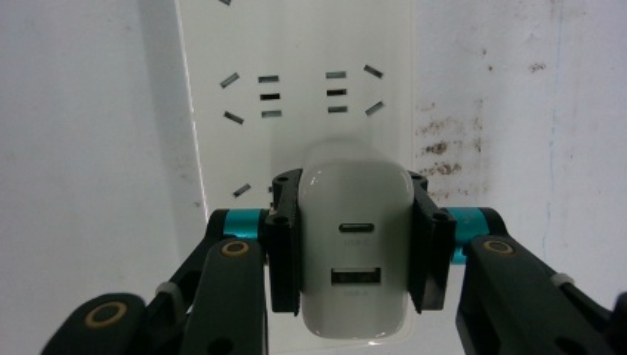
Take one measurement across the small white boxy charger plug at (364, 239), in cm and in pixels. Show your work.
Real size: about 2.8 cm
Edge pixels: (302, 239), (408, 239)
Size in pixels = 408 - 302 = 106 px
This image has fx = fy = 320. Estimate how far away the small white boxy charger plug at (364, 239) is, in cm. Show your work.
Depth = focal length * real size / size in pixels = 320 * 2.8 / 106 = 8.5 cm
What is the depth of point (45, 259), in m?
0.16
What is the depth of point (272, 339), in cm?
17.1
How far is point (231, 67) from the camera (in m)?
0.12
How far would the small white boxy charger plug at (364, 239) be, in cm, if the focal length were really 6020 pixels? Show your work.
Depth = focal length * real size / size in pixels = 6020 * 2.8 / 106 = 159.0 cm
